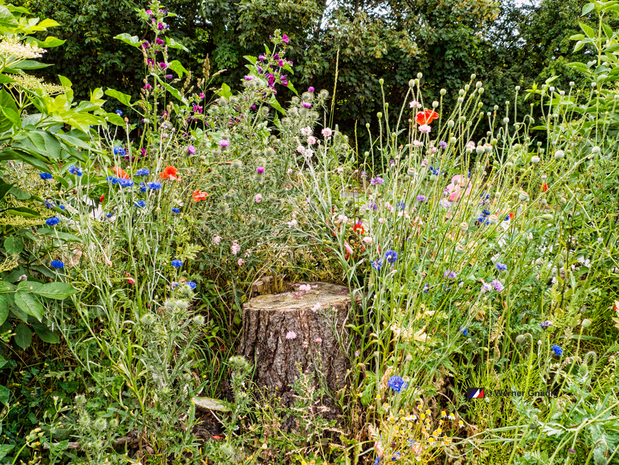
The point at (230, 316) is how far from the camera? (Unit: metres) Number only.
1.68
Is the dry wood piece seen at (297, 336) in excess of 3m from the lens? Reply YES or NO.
NO
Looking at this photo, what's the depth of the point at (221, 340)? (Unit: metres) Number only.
1.67
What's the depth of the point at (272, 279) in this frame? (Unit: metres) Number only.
1.75
